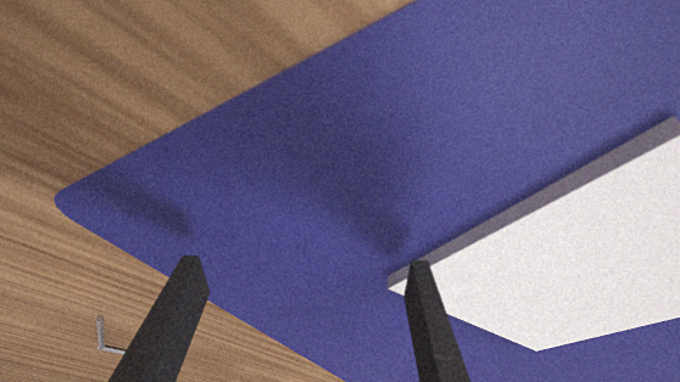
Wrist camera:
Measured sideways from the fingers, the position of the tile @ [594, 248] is 90 millimetres to the right.
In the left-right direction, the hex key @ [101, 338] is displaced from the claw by 149 millimetres to the left.
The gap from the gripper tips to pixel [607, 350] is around 172 millimetres.
